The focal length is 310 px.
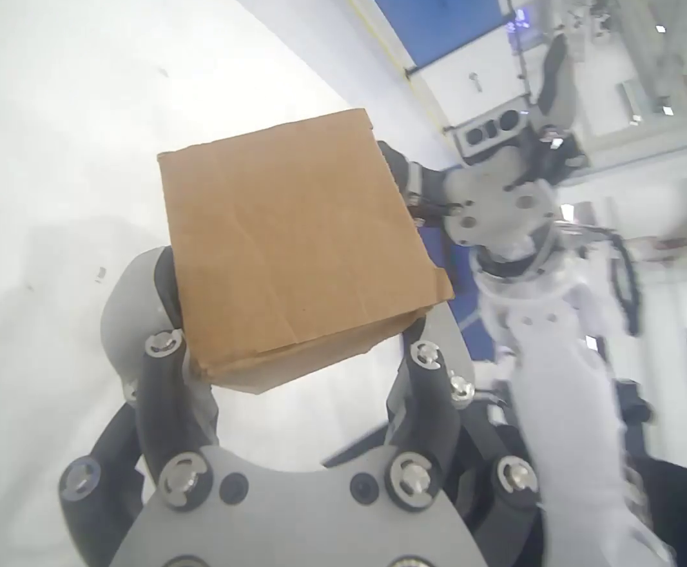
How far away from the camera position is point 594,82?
531.1 centimetres

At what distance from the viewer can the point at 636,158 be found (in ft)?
15.702

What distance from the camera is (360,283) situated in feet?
0.317

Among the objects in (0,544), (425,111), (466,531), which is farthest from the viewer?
(425,111)

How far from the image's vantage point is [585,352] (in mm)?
291

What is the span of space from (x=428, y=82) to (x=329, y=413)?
169.74 inches

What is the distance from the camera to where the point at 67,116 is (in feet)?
0.623

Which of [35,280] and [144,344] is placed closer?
[144,344]

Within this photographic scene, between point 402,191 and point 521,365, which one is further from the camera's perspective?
point 521,365

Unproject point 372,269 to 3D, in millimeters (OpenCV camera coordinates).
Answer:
(9, -5, 99)

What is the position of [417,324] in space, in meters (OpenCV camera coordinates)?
(0.025, 0.014, 0.107)

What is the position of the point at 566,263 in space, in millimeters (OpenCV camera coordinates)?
(177, -16, 261)

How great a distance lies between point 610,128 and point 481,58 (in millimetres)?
3466

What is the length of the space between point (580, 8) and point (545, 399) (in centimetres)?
717.5

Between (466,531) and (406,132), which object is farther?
(406,132)

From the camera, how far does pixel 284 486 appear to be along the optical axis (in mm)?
58

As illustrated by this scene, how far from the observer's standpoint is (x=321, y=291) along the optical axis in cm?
9.4

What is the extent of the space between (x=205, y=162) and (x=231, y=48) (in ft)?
1.151

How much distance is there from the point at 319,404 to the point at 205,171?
342 millimetres

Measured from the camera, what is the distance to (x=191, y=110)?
0.929 ft

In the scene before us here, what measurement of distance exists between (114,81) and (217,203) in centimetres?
23.6

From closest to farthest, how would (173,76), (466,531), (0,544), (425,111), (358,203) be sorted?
(466,531), (358,203), (0,544), (173,76), (425,111)

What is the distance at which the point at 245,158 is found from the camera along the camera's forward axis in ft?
0.352
